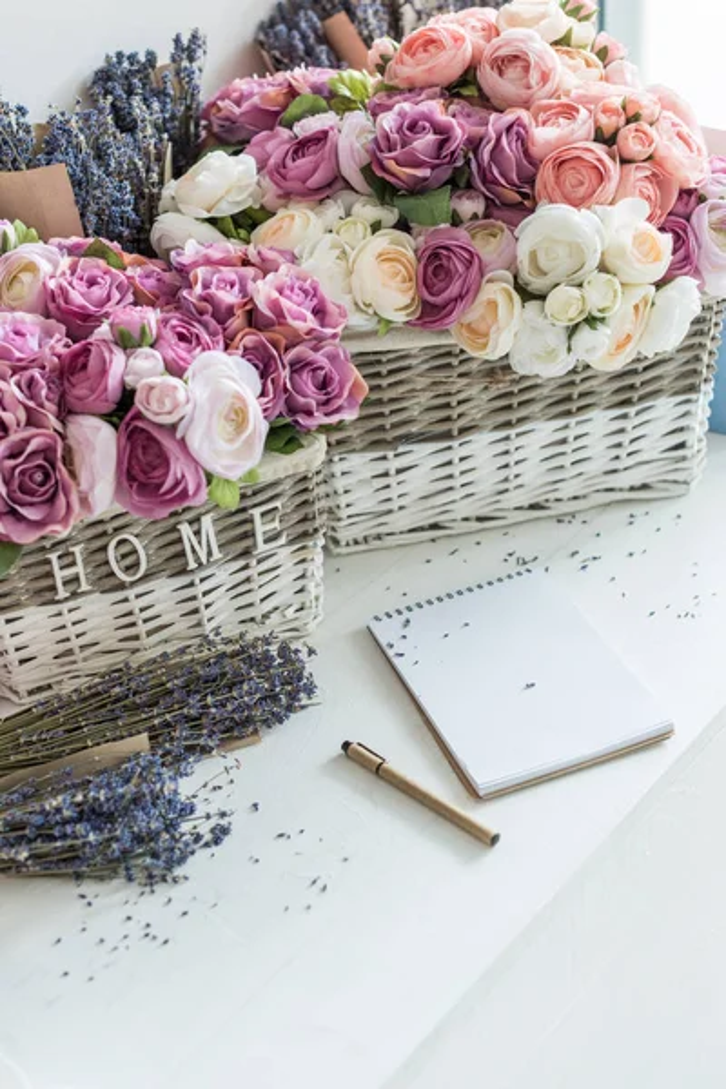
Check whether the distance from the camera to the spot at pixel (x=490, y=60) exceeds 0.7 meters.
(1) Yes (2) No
1
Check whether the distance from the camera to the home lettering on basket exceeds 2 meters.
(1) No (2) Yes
1
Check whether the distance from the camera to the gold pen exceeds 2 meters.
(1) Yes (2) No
2
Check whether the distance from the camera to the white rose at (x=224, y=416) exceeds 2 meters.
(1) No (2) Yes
1
